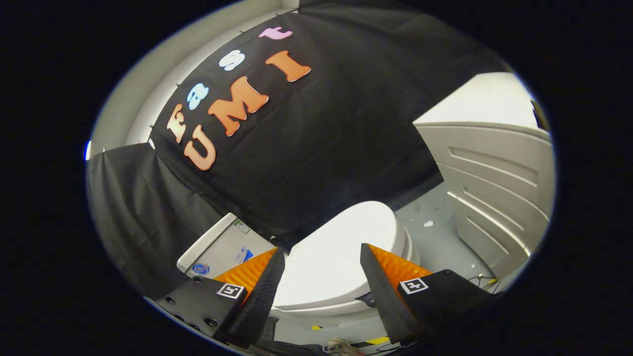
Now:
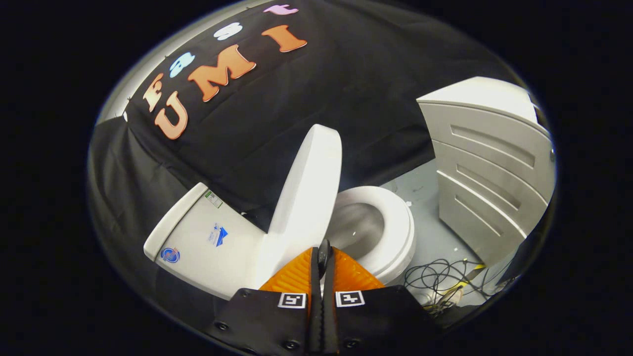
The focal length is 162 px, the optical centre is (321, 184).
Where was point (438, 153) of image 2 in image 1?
[445, 175]
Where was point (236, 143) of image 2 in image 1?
[263, 173]
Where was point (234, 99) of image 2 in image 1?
[255, 133]
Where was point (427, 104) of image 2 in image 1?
[423, 127]
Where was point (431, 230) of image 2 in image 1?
[452, 248]
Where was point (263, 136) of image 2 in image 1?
[287, 166]
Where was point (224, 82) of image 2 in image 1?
[243, 116]
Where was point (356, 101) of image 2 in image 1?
[369, 124]
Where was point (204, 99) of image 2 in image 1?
[228, 133]
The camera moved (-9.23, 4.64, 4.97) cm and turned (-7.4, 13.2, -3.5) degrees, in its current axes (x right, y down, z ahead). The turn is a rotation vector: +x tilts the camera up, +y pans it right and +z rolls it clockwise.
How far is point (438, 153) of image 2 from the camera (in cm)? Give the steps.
In image 1: (445, 175)
Lens distortion: too large to triangulate
Estimated depth ≈ 41.2 cm
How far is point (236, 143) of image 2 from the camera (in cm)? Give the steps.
In image 1: (263, 173)
Lens distortion: too large to triangulate
Estimated depth ≈ 89.3 cm
